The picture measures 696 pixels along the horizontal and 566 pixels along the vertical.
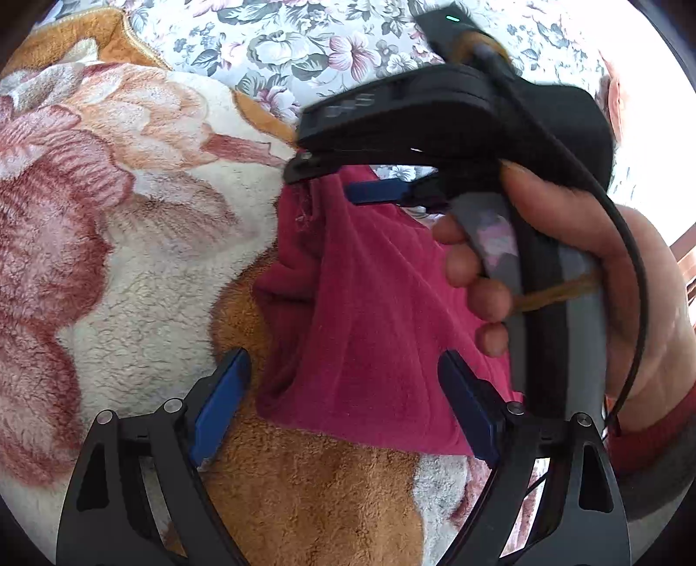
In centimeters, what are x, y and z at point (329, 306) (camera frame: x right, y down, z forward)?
(-0.7, 1.0, 13.1)

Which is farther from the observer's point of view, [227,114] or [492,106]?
[227,114]

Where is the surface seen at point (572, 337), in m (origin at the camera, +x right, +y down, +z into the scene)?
(0.082, 0.019, 0.069)

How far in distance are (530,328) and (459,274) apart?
0.037 meters

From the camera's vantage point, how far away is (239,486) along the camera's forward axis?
0.259ft

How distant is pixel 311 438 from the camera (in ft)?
0.370

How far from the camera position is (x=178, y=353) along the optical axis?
0.093 meters

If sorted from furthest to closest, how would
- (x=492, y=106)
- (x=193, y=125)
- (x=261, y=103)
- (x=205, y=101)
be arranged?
(x=261, y=103), (x=205, y=101), (x=193, y=125), (x=492, y=106)

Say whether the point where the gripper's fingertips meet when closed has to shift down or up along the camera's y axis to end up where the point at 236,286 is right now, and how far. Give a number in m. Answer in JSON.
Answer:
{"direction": "up", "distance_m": 0.034}

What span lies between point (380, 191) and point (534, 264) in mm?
131

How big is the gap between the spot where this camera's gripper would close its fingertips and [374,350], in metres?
0.019

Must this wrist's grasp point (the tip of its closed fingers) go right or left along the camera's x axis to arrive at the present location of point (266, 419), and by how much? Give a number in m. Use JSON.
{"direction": "left", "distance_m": 0.034}

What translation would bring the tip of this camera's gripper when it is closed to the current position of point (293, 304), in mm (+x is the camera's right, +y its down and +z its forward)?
(-27, -25, 8)

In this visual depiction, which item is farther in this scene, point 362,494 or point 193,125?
point 193,125

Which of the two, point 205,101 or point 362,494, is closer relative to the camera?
point 362,494

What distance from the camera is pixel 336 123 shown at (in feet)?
0.293

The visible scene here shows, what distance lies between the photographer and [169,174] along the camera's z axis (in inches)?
5.02

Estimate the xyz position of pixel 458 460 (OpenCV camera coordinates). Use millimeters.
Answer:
(90, 138, 165)

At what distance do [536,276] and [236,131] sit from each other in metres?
0.248

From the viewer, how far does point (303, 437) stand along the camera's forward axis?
111 mm

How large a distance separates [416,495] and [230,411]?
0.439 ft

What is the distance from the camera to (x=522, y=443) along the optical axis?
0.169 feet

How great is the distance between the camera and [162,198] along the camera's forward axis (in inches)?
4.65

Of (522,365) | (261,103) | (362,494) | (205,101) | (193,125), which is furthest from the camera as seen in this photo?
(261,103)

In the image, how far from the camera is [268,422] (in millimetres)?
104

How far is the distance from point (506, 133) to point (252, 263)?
13.6 cm

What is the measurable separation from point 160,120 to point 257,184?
101 mm
